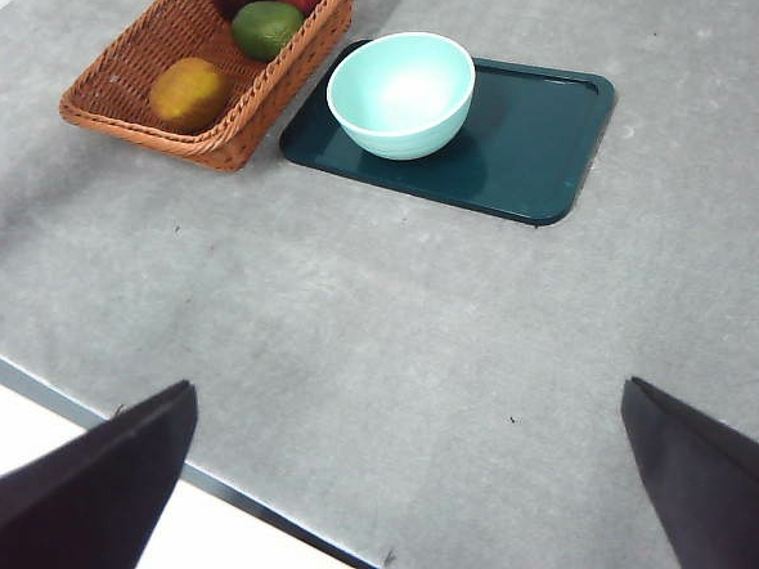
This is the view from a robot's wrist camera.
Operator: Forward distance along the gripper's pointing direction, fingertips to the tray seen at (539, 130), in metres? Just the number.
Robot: 0.389
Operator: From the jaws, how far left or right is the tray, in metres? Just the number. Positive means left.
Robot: -0.109
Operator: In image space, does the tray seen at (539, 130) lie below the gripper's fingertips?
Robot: no
